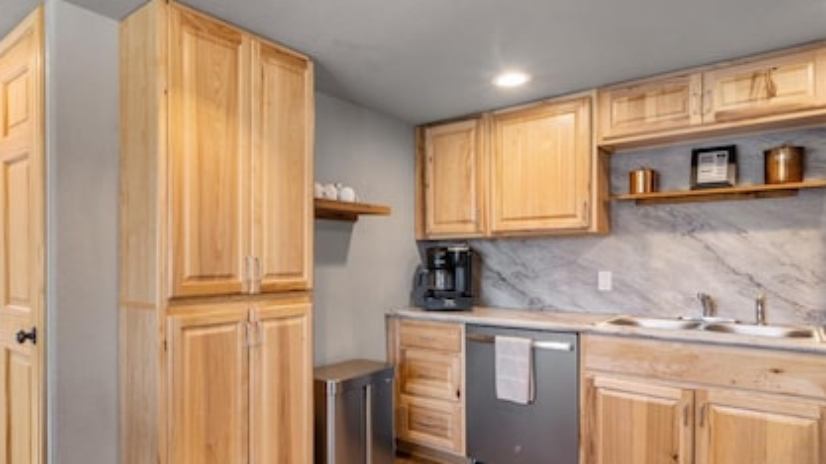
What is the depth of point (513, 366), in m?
2.951
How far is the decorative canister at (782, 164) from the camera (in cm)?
262.3
